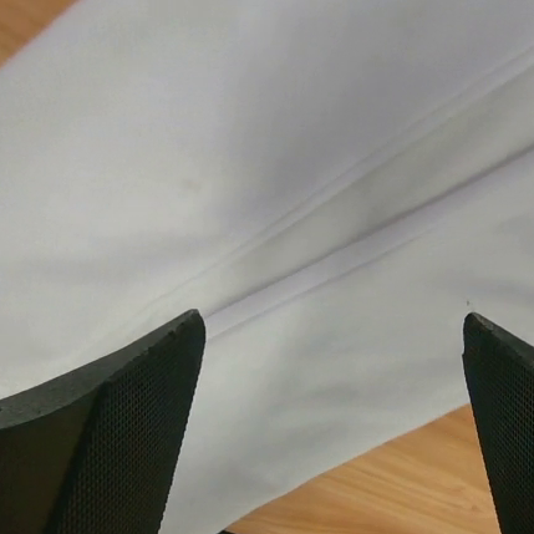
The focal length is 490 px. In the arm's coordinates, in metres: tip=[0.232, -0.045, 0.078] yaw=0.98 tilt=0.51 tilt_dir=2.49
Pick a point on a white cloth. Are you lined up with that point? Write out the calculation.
White cloth: pixel (279, 147)
Going straight down, the gripper lands at: (328, 252)
Offset right in the image ~ -0.020 m
Offset up in the image ~ 0.046 m
Image right, in the arm's axes = (cos(yaw), sin(yaw)) = (cos(0.98), sin(0.98)) = (0.557, 0.830)
Image up, in the arm's axes = (-sin(yaw), cos(yaw)) = (-0.830, 0.557)
Move = offset right * image right + offset up * image up = -0.020 * (0.557, 0.830) + 0.046 * (-0.830, 0.557) = (-0.049, 0.009) m
New position = tip + move = (0.232, -0.045) + (-0.049, 0.009) = (0.183, -0.036) m
Length of the move = sqrt((-0.049)**2 + 0.009**2) = 0.050 m
Lined up (within 0.02 m)? 0.050 >= 0.02, so no
